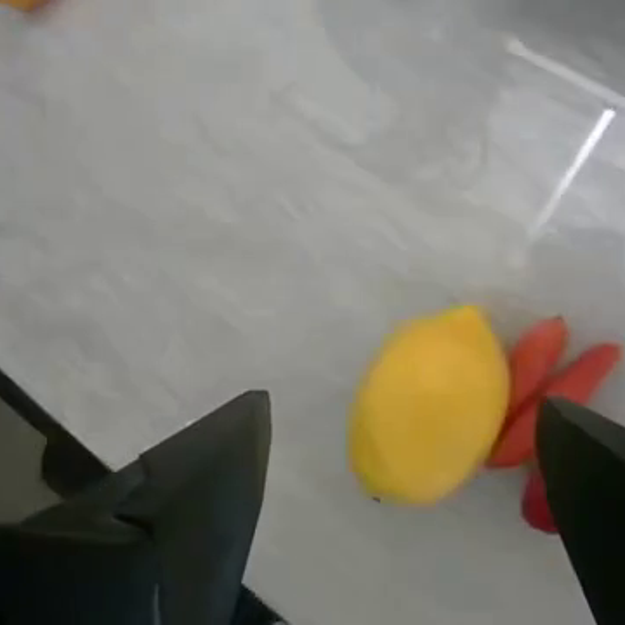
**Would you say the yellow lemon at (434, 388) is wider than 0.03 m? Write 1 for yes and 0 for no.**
1

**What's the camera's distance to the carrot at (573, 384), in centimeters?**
19.2 cm

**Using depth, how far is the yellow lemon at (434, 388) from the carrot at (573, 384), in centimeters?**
5.5 cm

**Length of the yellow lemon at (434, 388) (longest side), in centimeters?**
6.8 cm

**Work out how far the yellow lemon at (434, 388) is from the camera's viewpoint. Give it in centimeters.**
17.0 cm

